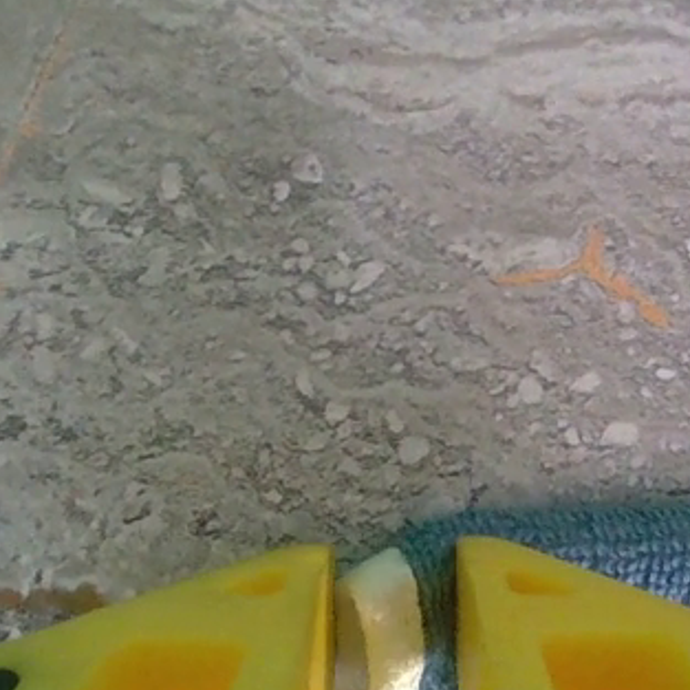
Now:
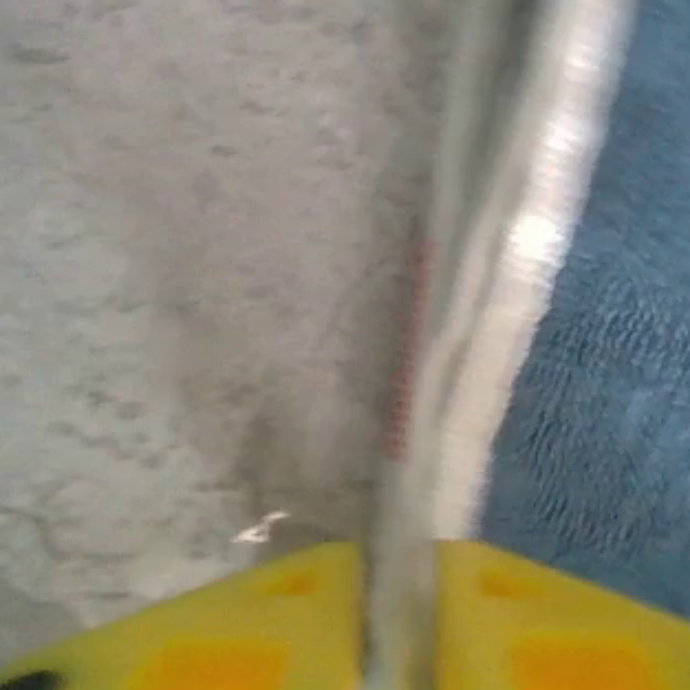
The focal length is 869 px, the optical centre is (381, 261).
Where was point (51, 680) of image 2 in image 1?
on the gripper
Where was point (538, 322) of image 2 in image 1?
out of view
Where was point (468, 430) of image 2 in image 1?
out of view
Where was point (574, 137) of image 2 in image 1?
out of view
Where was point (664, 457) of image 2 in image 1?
out of view
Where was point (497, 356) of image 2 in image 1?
out of view
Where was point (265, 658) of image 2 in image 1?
on the gripper
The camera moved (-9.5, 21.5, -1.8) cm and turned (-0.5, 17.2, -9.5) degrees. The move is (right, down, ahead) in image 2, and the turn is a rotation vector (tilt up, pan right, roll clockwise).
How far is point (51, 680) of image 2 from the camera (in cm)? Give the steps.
Match in image 1: it moves with the camera, so can't triangulate
Depth ≈ 6.3 cm
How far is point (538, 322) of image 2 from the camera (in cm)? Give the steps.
Match in image 1: out of view, so can't triangulate
Depth ≈ 10.9 cm
